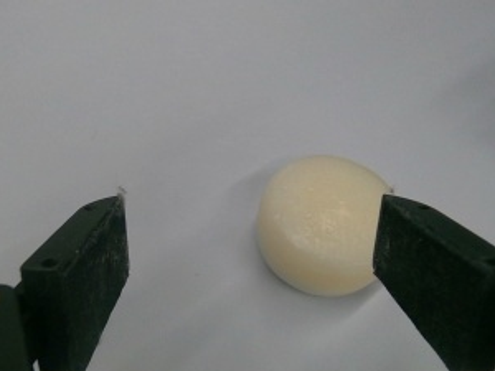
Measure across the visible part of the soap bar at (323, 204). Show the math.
Physical size: about 6.5 cm
Edges: (307, 292), (333, 157)
Size in pixels = sqrt((333 - 307)^2 + (292 - 157)^2) = 137 px
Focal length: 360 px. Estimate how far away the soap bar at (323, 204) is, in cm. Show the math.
Distance from the camera = focal length * physical size / size in pixels = 360 * 6.5 / 137 = 17.1 cm
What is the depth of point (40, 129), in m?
0.226
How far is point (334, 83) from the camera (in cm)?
26.1
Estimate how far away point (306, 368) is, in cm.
15.5
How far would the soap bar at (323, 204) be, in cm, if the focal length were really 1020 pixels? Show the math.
Distance from the camera = focal length * physical size / size in pixels = 1020 * 6.5 / 137 = 48.4 cm
